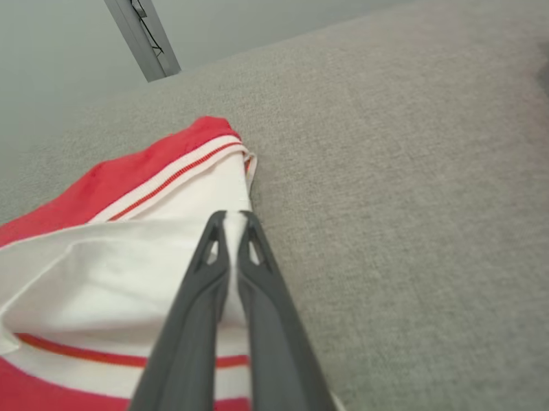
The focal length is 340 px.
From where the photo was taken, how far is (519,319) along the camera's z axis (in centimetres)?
11.2

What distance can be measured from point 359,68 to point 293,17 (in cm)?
41.9

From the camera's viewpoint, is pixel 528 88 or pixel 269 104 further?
pixel 269 104

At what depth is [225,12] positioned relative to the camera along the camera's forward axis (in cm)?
56.5

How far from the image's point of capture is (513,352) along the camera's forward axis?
107mm

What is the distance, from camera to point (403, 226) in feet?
0.46

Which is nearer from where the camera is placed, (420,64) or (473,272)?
(473,272)

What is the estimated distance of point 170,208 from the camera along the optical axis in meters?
0.14

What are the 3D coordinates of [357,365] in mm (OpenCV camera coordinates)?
(26, 51, 111)

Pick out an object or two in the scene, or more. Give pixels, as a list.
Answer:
- white sleeve [128, 269]

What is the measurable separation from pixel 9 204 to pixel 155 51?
481 millimetres

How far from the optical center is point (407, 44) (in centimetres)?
24.5

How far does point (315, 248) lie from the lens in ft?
0.47

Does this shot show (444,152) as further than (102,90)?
No

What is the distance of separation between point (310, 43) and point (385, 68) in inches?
3.50

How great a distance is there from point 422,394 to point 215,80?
259 mm

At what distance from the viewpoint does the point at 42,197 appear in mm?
214

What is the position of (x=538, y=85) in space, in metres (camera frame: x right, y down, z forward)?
(0.136, -0.062, 0.184)
